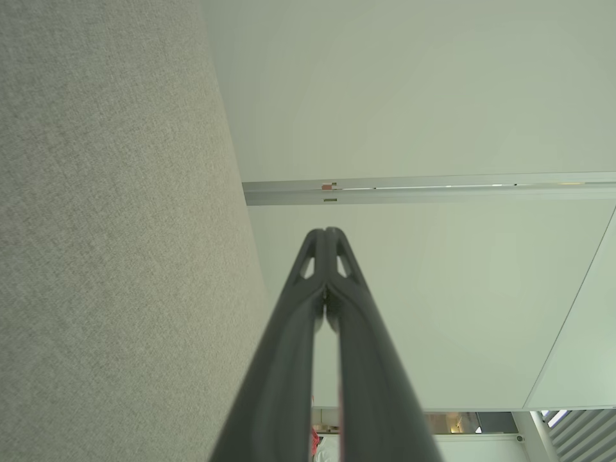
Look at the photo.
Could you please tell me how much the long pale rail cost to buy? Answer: The photo can't tell me what the rail cost.
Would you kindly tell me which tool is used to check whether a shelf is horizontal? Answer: A spirit level
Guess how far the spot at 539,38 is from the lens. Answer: 54.6 cm.
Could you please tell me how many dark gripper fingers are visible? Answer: Two fingers
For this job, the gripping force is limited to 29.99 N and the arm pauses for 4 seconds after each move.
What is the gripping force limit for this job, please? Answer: 29.99 N
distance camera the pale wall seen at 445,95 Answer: 63.3 cm.
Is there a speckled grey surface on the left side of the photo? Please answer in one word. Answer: Yes
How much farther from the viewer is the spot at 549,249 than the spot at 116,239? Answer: 57.2 cm.
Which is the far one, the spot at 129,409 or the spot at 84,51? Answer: The spot at 129,409.
